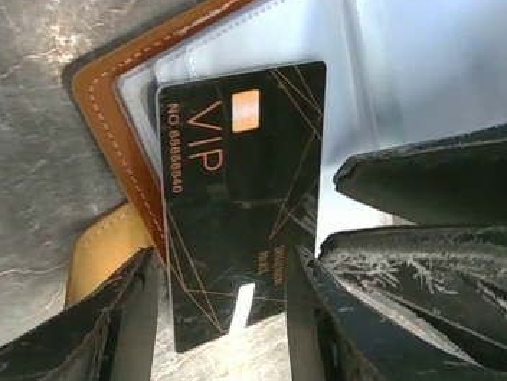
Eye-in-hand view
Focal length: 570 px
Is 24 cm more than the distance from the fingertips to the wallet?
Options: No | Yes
Yes
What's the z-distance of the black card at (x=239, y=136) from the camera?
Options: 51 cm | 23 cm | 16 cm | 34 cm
16 cm
